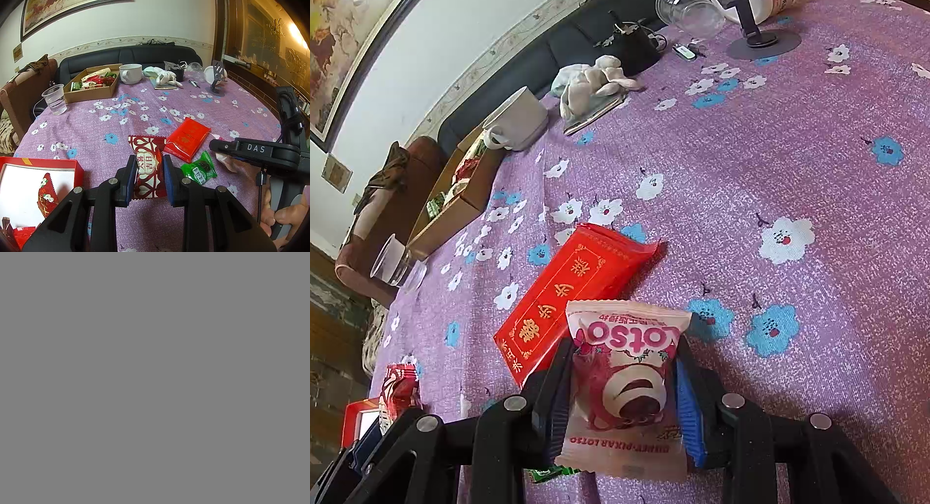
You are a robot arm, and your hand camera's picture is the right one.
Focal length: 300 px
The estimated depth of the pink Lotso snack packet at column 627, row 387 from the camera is 10 centimeters.
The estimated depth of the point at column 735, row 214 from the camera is 14 centimeters.
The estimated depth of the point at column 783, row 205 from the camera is 13 centimeters.
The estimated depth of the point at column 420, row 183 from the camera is 131 centimeters.
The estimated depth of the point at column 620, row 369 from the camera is 10 centimeters.
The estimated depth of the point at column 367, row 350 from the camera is 174 centimeters.
